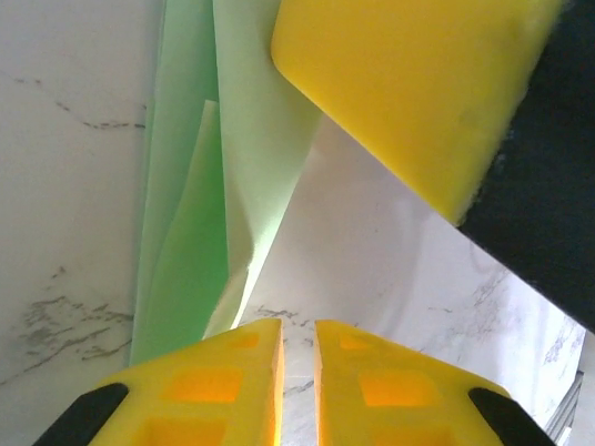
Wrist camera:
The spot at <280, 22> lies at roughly 77 mm from the camera.
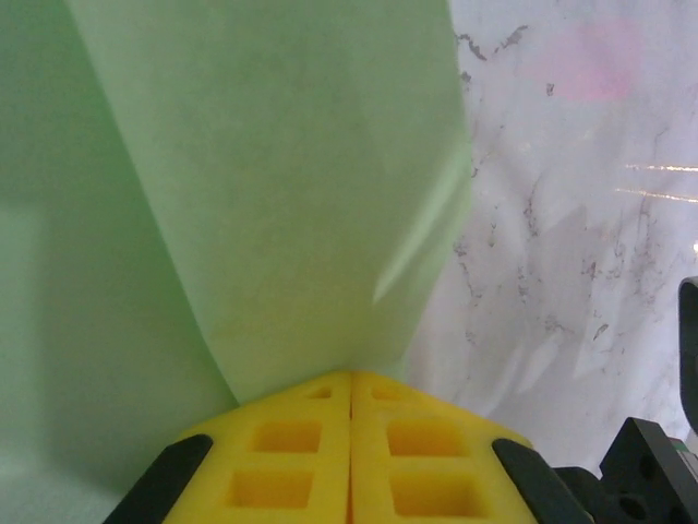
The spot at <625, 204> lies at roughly 175 mm from the camera.
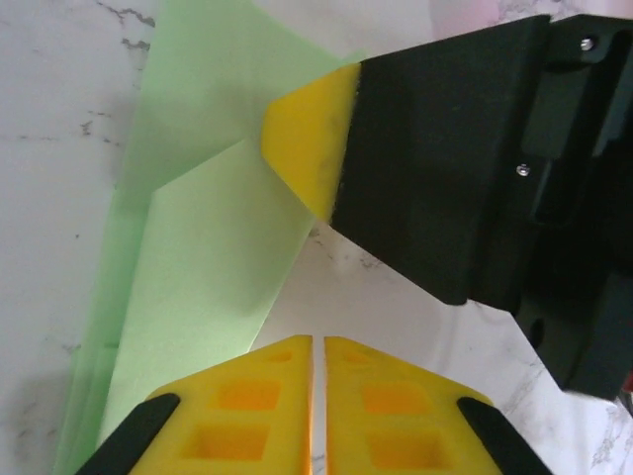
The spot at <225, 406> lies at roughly 68 mm from the camera.
